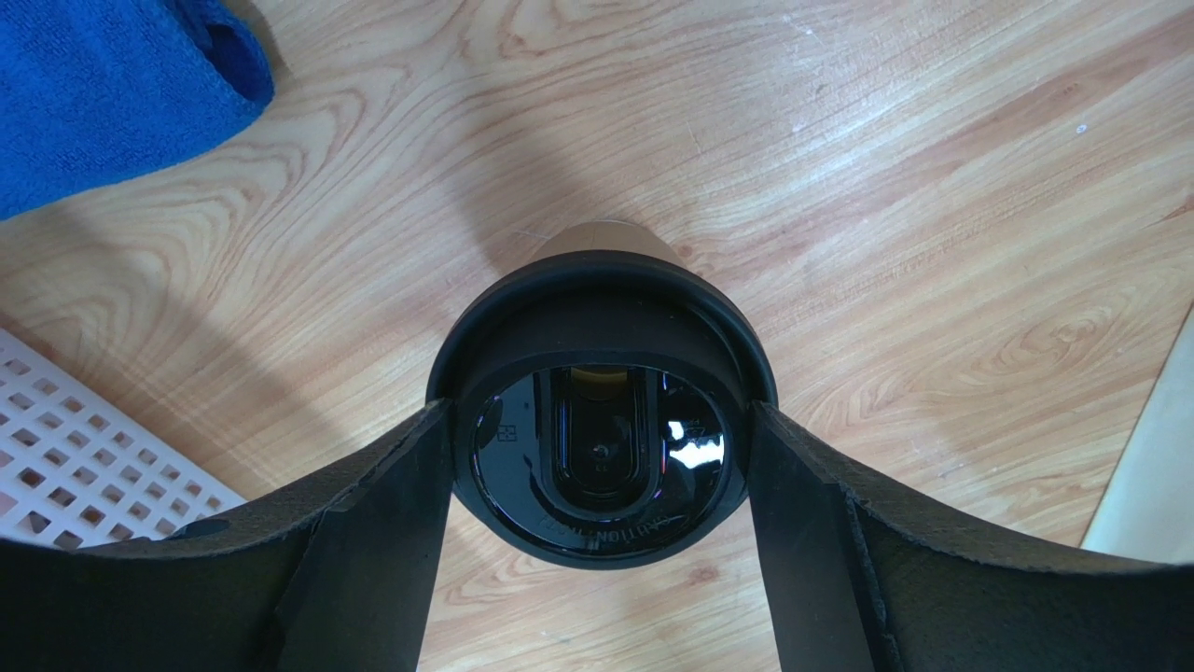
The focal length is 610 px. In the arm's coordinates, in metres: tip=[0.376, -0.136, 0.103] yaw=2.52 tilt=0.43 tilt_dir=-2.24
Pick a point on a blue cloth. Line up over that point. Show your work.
Blue cloth: pixel (134, 76)
Spot straight below the gripper: (602, 419)
Offset right in the picture ≈ -0.131 m
Offset up in the picture ≈ 0.075 m
Picture right, in the arm's axes = (cos(yaw), sin(yaw)) = (cos(2.52), sin(2.52)) = (-0.813, 0.582)
Picture up, in the arm's axes = (-sin(yaw), cos(yaw)) = (-0.582, -0.813)
Move = offset right × picture right + offset up × picture up = -0.131 × (-0.813, 0.582) + 0.075 × (-0.582, -0.813) = (0.063, -0.137) m
Goal = tip + move = (0.376, -0.136) + (0.063, -0.137) = (0.439, -0.273) m
Distance to move = √(0.063² + (-0.137)²) = 0.151 m
Already lined up (within 0.02 m)? 0.151 ≥ 0.02, so no
